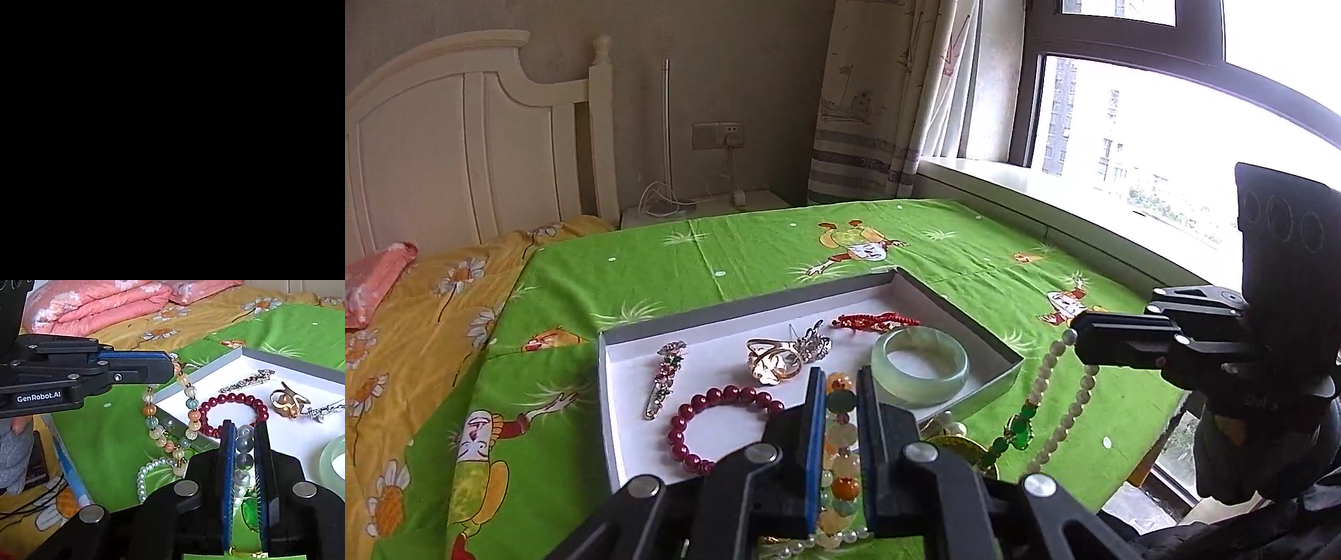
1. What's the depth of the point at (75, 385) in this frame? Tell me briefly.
The point at (75, 385) is at a depth of 167 millimetres.
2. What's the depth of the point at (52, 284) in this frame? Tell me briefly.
The point at (52, 284) is at a depth of 1244 millimetres.
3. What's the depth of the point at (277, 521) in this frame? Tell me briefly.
The point at (277, 521) is at a depth of 74 millimetres.
